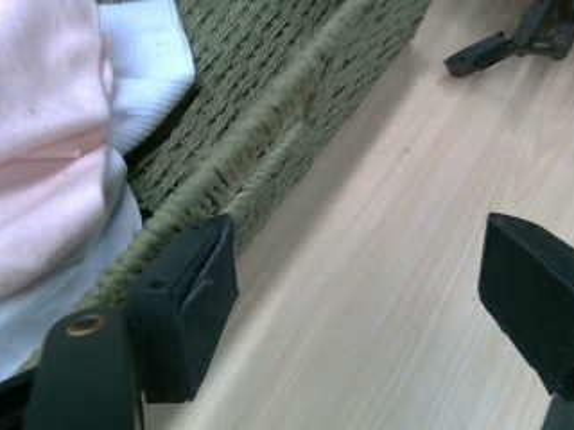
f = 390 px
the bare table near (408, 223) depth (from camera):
23.2 centimetres
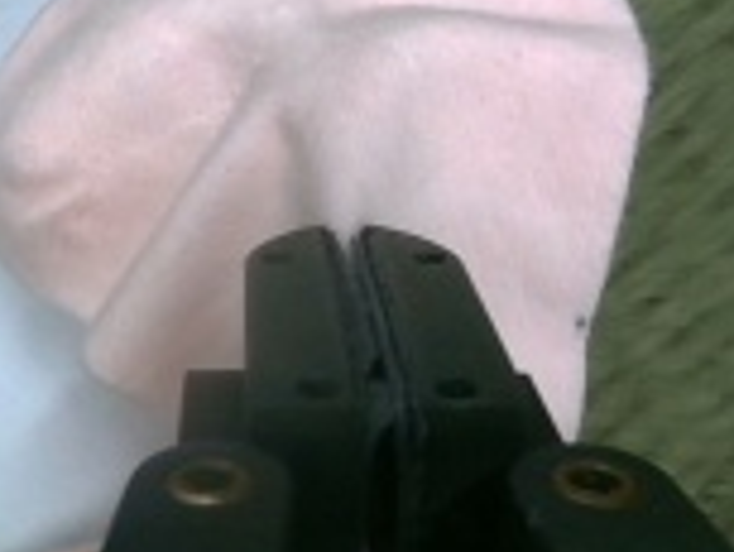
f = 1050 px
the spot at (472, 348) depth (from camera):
8.9 centimetres
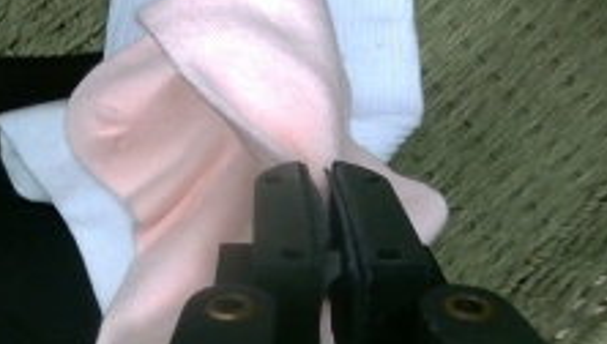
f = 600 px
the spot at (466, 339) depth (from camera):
6.8 centimetres
